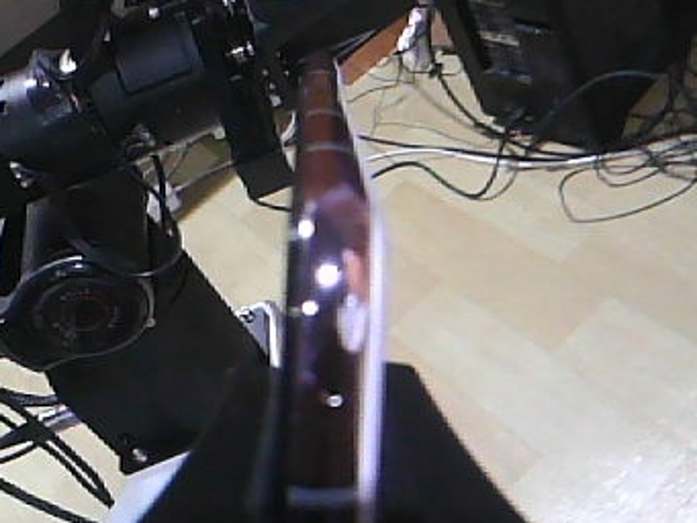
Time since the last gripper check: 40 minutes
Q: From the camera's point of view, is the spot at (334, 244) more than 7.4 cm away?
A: yes
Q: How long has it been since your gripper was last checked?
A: 40 minutes
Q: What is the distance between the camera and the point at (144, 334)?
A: It's 46.6 cm away.
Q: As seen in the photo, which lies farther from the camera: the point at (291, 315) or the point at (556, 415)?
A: The more distant is the point at (556, 415).
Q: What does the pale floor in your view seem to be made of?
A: The floor seems to be made of wood or a wood-look laminate.
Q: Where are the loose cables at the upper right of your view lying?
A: The loose cables are lying on the floor, next to a black boxy object.
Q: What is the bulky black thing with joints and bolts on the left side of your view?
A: It looks like part of a robot arm.
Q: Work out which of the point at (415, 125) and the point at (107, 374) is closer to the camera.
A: Looks like the point at (107, 374).
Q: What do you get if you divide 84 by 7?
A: Dividing 84 by 7 gives 12.
